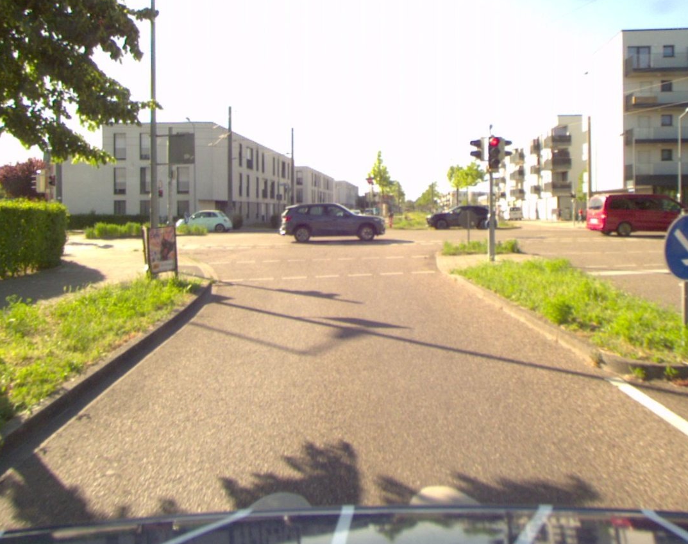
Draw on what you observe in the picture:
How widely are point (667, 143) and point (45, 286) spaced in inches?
1962

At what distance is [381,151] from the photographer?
244ft

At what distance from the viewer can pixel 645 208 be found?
25635 mm

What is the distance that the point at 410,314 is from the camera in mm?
8598

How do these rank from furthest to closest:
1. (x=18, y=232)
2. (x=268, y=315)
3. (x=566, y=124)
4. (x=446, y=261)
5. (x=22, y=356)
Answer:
1. (x=566, y=124)
2. (x=446, y=261)
3. (x=18, y=232)
4. (x=268, y=315)
5. (x=22, y=356)

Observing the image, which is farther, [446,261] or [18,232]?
[446,261]

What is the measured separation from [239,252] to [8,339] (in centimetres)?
1404

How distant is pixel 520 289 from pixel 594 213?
18.2m

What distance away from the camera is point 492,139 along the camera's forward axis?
558 inches

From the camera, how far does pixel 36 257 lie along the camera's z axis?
12858 mm

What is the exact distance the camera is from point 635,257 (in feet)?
50.6

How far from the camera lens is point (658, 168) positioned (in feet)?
157

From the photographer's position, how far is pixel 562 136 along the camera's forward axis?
71153 millimetres

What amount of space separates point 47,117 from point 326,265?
10.4m

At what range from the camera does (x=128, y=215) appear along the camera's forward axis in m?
45.8

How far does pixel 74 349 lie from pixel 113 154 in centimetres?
4725

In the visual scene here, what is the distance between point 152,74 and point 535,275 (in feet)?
26.9

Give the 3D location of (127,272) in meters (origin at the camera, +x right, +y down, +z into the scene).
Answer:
(-5.24, -0.02, 14.32)

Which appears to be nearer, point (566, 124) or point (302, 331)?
point (302, 331)

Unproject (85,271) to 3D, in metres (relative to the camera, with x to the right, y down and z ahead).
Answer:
(-6.29, -0.06, 14.37)

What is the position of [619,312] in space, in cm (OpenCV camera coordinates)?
(345, 48, 736)

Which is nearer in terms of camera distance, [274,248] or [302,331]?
[302,331]

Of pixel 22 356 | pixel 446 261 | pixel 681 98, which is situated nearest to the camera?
pixel 22 356
